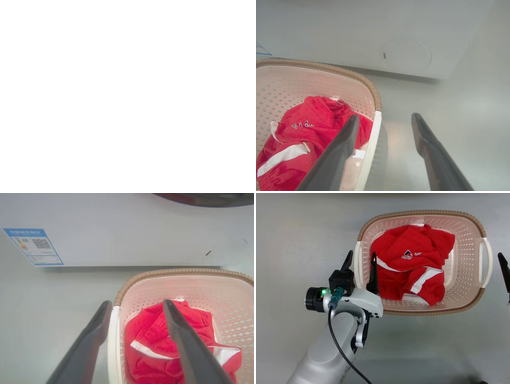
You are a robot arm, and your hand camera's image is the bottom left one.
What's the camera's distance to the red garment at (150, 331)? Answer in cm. Its depth is about 26.1 cm.
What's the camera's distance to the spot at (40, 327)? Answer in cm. Its depth is about 29.9 cm.
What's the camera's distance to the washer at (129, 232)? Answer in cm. Its depth is about 25.7 cm.
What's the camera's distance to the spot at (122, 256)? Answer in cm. Its depth is about 32.3 cm.
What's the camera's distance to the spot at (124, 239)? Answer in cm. Its depth is about 27.3 cm.
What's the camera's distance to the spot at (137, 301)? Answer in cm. Its depth is about 26.2 cm.
